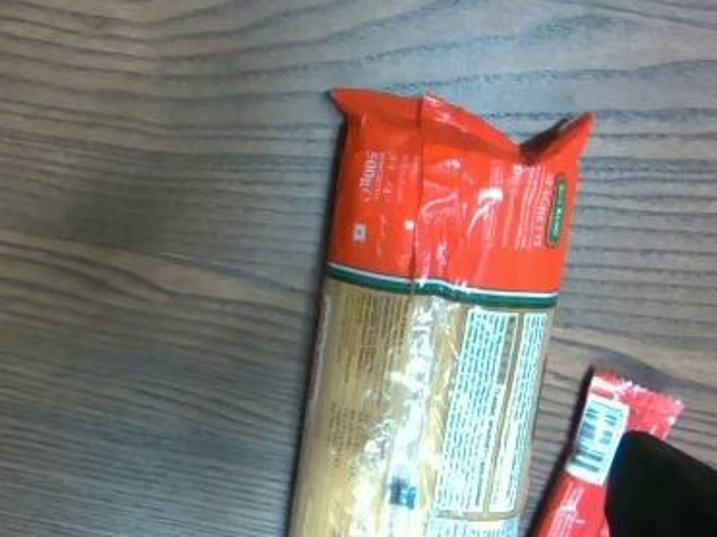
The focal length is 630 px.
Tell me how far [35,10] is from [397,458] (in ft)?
0.70

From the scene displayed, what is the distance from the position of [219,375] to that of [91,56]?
0.439 ft

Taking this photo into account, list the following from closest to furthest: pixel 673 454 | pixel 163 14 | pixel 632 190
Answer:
pixel 673 454, pixel 163 14, pixel 632 190

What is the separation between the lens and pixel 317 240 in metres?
0.24

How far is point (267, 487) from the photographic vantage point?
258 mm

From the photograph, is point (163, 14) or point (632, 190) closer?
point (163, 14)

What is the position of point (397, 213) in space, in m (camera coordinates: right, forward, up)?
(0.012, 0.214, 0.019)

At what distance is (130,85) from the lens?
22.7cm

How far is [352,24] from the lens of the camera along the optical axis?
0.768ft

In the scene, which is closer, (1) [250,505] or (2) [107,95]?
(2) [107,95]

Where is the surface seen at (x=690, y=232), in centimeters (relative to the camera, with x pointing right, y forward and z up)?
(12.7, 26.1, 1.4)

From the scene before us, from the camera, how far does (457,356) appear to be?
22.0cm

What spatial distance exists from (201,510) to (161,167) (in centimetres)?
14.2

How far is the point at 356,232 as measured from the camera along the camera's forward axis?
0.718 feet

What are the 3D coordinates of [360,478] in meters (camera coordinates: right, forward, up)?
(0.000, 0.229, -0.075)

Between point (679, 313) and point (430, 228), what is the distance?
0.12m

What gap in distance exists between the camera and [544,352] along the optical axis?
0.23 meters

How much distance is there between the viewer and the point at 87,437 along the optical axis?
0.25m

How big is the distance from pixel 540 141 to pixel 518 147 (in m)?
0.03

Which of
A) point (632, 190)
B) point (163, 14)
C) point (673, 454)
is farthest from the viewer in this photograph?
point (632, 190)

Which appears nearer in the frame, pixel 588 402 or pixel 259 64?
pixel 259 64

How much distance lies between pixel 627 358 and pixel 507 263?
0.274 ft

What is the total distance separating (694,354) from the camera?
26.9cm
